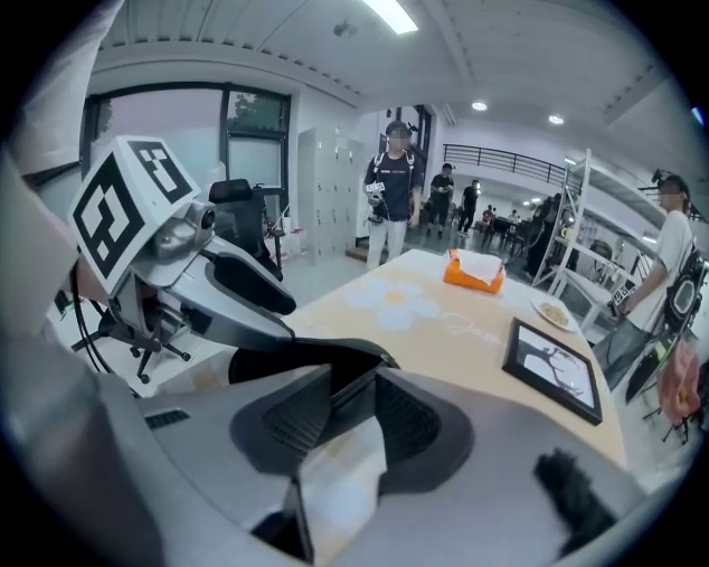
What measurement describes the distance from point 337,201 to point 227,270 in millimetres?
2429

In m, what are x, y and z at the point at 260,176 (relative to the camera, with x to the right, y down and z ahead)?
(-1.338, -1.518, 1.968)

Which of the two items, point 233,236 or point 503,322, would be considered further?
point 233,236

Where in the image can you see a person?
(395,188)

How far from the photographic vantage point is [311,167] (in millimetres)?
1847

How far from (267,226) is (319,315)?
2.60m

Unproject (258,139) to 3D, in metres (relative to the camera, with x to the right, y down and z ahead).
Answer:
(-1.318, -1.983, 1.711)

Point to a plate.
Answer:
(551, 315)

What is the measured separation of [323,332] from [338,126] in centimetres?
322.3

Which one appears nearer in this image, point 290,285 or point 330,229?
point 290,285

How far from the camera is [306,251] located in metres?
2.44

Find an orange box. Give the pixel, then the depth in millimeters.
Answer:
[475,271], 360 millimeters

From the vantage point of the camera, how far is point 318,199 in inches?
80.39

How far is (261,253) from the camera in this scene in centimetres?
137.8

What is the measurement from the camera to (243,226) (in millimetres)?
1224

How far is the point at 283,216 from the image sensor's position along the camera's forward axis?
2412 mm

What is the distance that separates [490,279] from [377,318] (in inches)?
12.35

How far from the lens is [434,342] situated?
8.99 inches

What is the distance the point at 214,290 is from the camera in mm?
98

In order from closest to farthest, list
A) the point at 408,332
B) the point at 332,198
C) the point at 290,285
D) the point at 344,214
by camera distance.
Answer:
the point at 408,332, the point at 290,285, the point at 332,198, the point at 344,214
